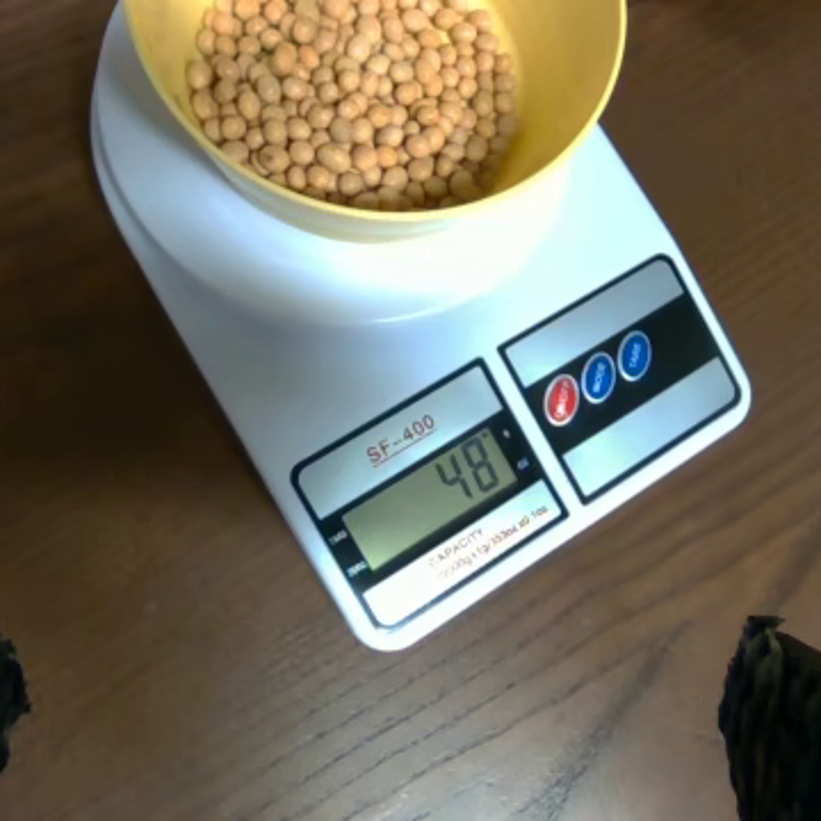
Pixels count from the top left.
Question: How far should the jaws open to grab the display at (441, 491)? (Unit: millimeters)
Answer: About 18mm, judging by the image.

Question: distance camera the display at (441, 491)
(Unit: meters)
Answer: Close to 0.219m.

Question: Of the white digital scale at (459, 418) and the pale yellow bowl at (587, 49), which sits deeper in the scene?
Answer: The white digital scale is farther.

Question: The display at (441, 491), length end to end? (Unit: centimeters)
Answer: I'd say 5.0cm.

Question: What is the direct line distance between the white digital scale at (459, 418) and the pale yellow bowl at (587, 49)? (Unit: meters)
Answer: ~0.104m

